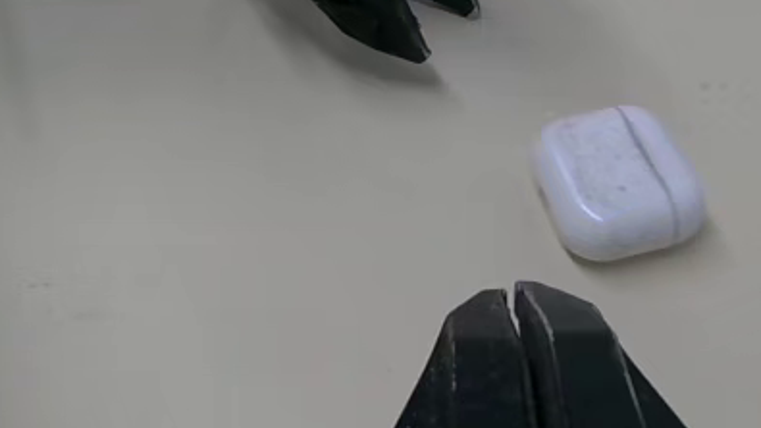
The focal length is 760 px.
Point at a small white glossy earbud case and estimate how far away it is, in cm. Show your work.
Pixel: (623, 193)
Endpoints: (546, 200), (688, 164)
Span in pixels = √((688 − 546)² + (200 − 164)²) = 146 px
True span ≈ 4.4 cm
Distance from the camera = focal length × true span ÷ span in pixels = 760 × 4.4 ÷ 146 = 22.9 cm
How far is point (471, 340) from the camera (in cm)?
7.7
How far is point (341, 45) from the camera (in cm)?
28.1
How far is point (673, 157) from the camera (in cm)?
22.7
